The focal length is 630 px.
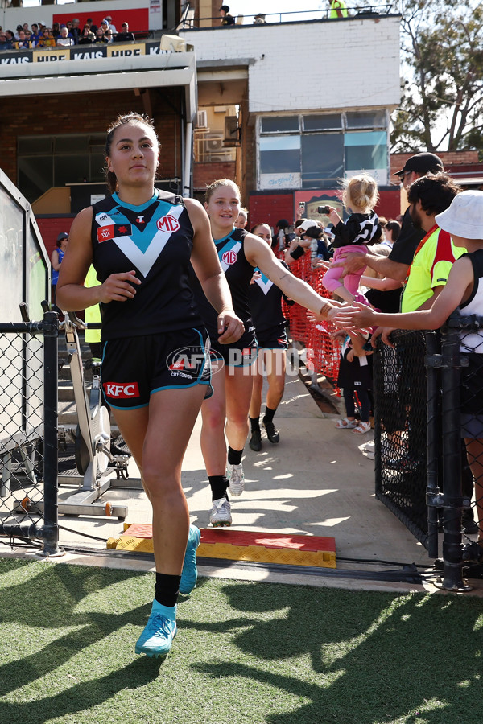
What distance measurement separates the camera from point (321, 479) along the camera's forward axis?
5234 millimetres

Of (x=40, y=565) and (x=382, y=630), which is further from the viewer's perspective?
(x=40, y=565)

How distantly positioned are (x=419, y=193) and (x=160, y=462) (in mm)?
2470

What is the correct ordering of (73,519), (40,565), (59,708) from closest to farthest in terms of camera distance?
(59,708), (40,565), (73,519)

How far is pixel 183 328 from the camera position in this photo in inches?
98.7

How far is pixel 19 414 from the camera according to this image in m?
5.24

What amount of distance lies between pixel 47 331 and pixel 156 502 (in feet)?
4.70

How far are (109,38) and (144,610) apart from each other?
53.6 ft

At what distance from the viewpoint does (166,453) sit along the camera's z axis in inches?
94.7

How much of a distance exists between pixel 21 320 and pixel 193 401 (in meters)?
3.27

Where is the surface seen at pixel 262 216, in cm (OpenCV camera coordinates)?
(57, -404, 1767)

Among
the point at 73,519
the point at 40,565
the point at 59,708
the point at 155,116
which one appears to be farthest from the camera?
the point at 155,116

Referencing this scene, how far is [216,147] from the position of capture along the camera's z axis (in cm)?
2527

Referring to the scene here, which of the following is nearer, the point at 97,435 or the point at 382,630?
the point at 382,630

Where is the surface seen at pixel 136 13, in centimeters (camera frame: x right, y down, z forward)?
(-297, -985, 1792)

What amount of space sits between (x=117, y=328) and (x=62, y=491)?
2819 millimetres

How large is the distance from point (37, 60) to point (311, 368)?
32.7ft

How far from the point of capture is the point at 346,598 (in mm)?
2939

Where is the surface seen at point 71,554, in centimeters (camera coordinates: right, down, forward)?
(-93, 105, 347)

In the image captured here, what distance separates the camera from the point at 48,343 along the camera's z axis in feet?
11.3

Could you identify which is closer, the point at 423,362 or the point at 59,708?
the point at 59,708

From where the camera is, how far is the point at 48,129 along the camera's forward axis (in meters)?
16.6

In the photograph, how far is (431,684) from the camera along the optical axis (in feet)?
7.23
